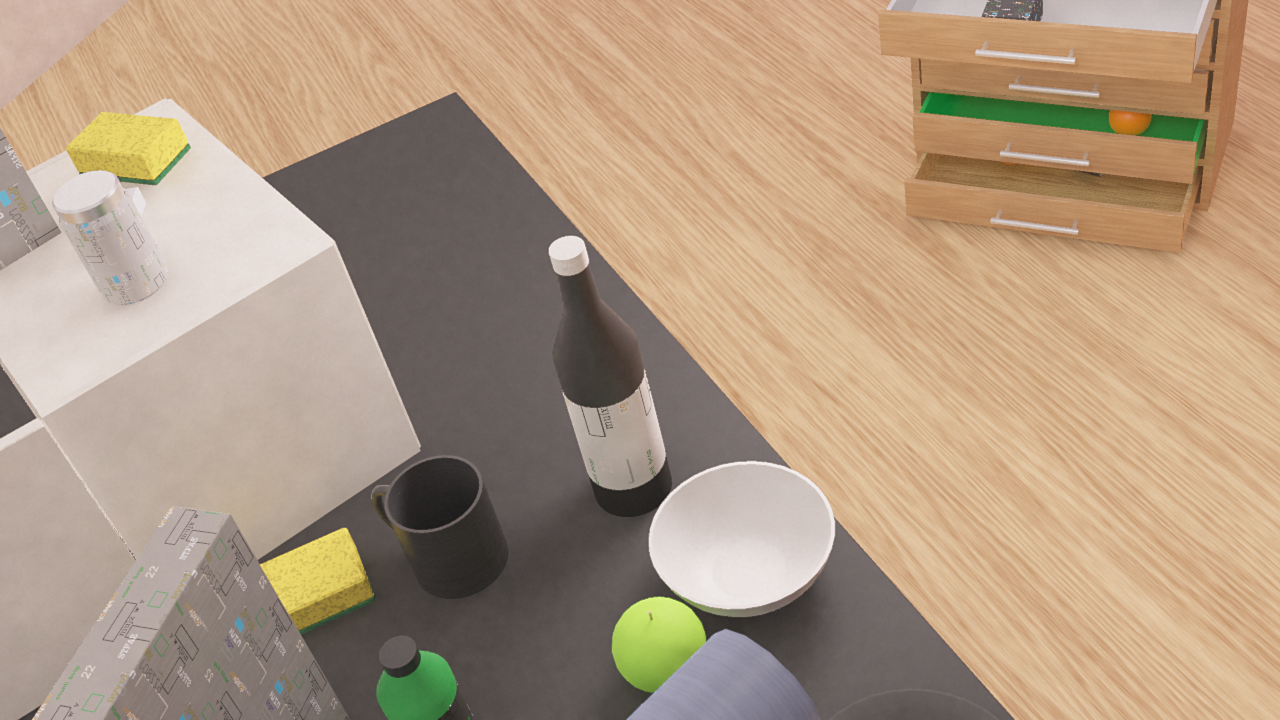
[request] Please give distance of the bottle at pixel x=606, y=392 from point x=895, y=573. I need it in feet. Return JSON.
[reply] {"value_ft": 3.8}
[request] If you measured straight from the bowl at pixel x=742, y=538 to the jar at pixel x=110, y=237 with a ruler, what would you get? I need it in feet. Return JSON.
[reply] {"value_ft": 2.0}
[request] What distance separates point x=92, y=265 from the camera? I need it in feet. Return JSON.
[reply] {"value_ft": 4.1}
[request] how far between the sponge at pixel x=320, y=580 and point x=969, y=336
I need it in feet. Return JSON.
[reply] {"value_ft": 5.2}
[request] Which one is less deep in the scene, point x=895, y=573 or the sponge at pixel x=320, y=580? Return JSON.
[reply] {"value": "sponge at pixel x=320, y=580"}
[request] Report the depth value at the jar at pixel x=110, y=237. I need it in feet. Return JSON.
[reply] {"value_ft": 4.1}
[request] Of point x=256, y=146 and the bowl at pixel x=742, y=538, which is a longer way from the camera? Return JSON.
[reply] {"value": "point x=256, y=146"}
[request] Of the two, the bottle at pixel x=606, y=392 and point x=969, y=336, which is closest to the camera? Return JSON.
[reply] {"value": "bottle at pixel x=606, y=392"}
